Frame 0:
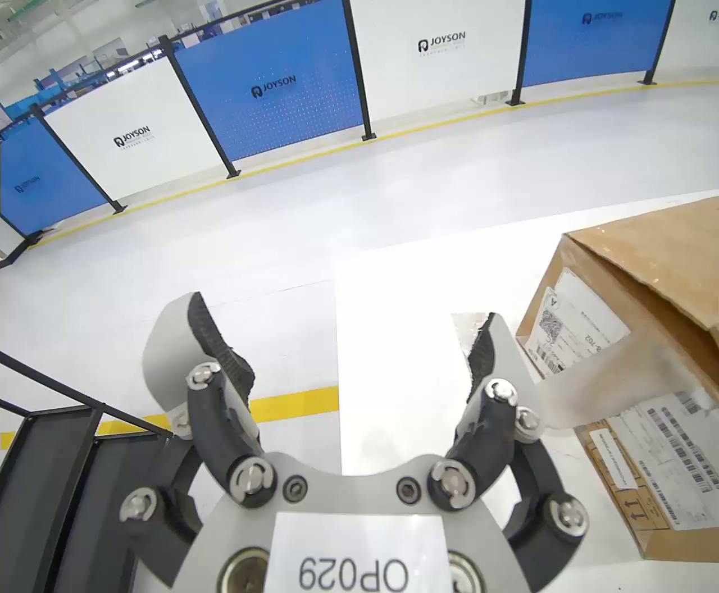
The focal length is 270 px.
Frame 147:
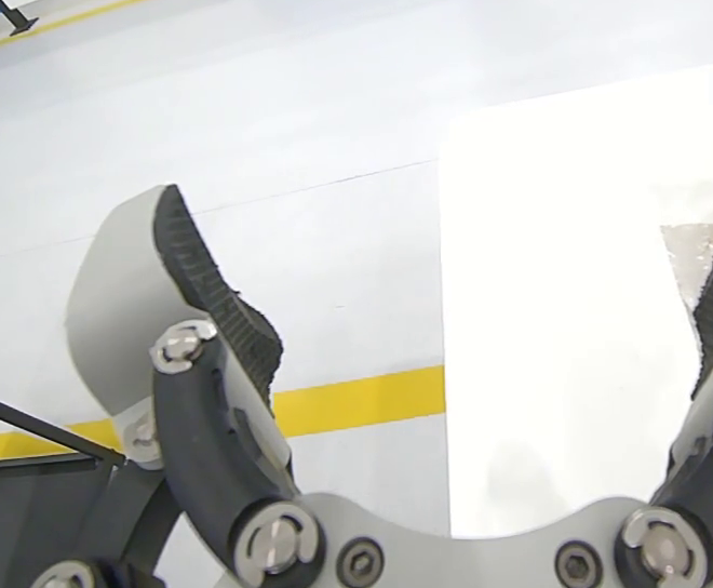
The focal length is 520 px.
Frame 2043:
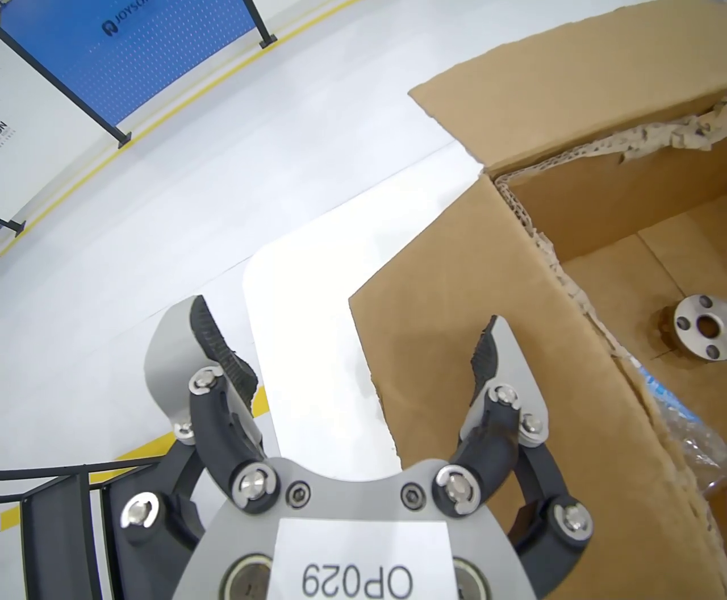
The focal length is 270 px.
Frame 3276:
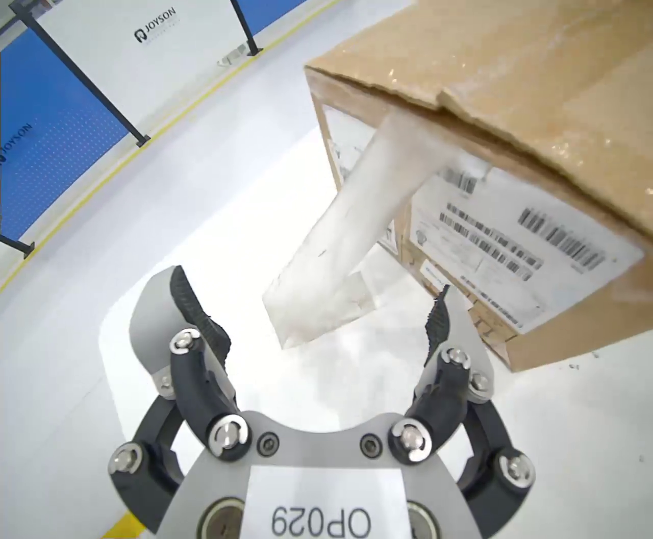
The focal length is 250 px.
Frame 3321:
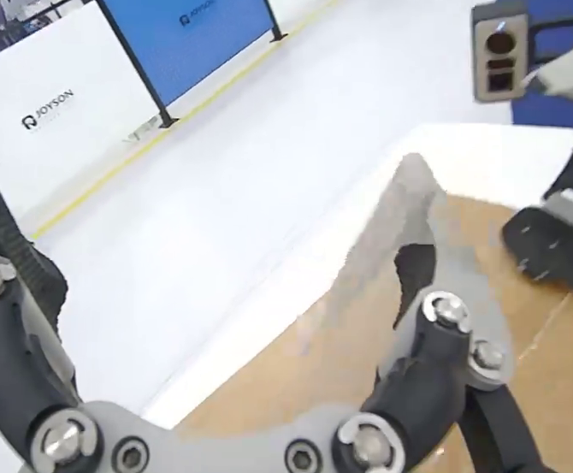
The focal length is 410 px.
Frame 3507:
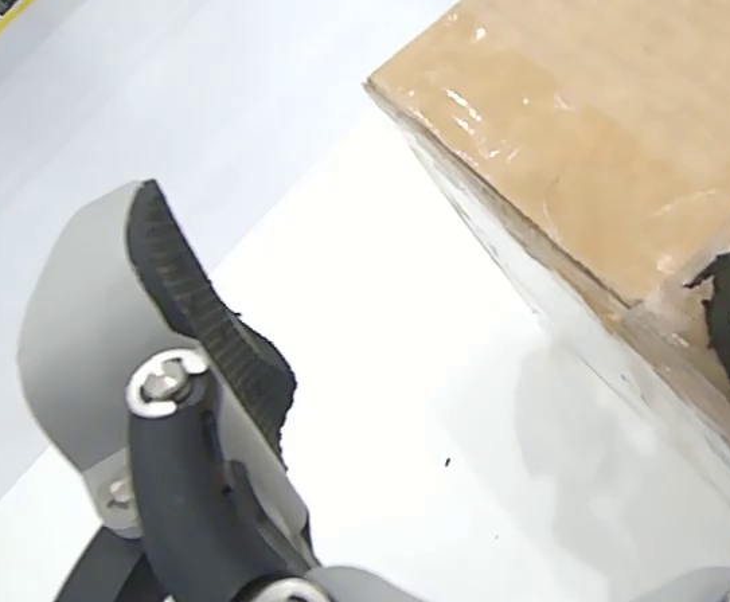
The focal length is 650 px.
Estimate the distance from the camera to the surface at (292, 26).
1.59 metres

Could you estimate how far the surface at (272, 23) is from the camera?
1.64 metres

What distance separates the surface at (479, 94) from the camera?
0.15 metres

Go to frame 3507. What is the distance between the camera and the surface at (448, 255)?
0.34 metres

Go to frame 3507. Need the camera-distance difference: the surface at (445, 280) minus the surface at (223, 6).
-1.44 metres

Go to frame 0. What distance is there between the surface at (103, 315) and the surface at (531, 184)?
2.80 metres

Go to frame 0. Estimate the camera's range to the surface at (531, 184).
1.60 metres

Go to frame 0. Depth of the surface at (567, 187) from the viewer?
1.51 metres

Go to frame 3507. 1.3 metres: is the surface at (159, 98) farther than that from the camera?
yes

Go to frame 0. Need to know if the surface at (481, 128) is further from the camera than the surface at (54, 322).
yes

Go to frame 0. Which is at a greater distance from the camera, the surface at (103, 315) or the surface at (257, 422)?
the surface at (103, 315)

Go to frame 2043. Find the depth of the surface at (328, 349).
0.30 metres

